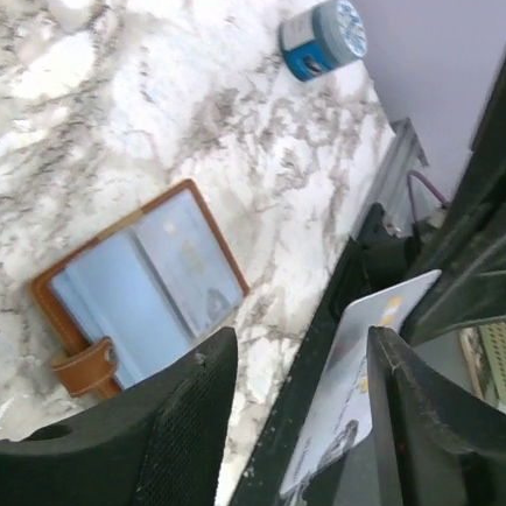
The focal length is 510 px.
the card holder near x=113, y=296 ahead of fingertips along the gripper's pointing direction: 0.100 m
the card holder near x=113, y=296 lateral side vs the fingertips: left
